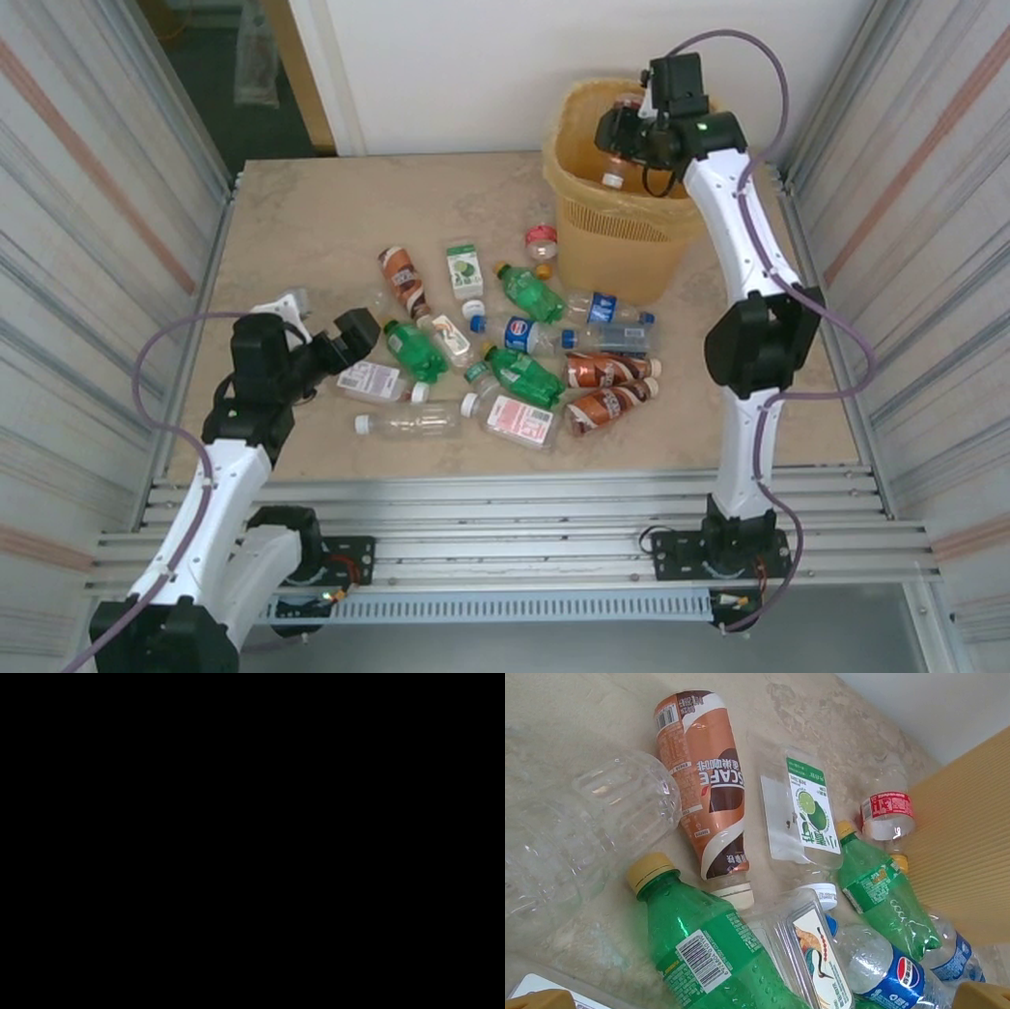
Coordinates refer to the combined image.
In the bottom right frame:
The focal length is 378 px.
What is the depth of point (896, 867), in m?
0.388
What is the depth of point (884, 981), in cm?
31.9
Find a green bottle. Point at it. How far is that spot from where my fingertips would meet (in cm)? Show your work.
Where the fingertips would meet: at (760, 1001), depth ≈ 9.4 cm
Green bottle: at (727, 988), depth ≈ 20.4 cm
Ahead = object depth - fingertip depth = 20.4 - 9.4 = 11.0 cm
Right of the fingertips ≈ -1.7 cm
Down from the fingertips ≈ 3.3 cm
Distance = sqrt(ahead^2 + right^2 + down^2) = sqrt(11.0^2 + (-1.7)^2 + 3.3^2) = 11.6 cm
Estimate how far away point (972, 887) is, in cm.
40.2
